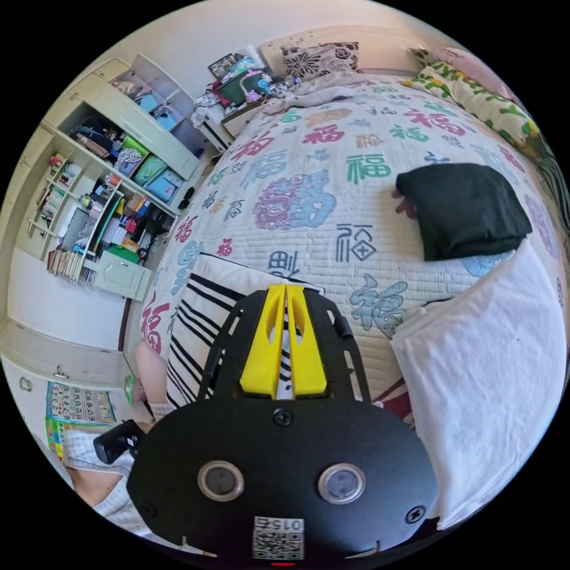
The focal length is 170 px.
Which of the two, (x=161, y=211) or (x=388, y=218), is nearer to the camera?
(x=388, y=218)

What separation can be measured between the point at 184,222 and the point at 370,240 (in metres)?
0.613

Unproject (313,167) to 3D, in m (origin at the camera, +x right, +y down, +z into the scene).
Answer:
(0.069, -0.282, 0.328)

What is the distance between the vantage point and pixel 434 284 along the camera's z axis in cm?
17.1

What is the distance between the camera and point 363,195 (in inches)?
9.95

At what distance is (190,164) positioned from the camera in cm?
164.1

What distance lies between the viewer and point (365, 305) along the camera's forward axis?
0.208 m

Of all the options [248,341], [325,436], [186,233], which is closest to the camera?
[325,436]

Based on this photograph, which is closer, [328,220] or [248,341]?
[248,341]

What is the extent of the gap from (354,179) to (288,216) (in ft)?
0.495

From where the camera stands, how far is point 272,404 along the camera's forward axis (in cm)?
4.8

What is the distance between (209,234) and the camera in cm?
42.1

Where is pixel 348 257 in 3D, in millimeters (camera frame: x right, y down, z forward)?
(96, -45, 237)

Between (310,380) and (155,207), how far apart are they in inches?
87.31

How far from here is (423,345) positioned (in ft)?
0.322

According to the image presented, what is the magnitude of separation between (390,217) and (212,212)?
1.540 feet

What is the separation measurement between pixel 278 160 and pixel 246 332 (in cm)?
50.0

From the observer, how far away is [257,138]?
0.526 meters

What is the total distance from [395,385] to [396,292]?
121 mm

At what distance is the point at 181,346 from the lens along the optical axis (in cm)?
32.9

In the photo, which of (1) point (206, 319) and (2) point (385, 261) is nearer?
(2) point (385, 261)

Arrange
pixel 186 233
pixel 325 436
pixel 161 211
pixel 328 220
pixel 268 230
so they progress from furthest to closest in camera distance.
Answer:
pixel 161 211, pixel 186 233, pixel 268 230, pixel 328 220, pixel 325 436

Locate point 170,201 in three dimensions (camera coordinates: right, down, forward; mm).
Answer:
(-1431, -1086, 1649)
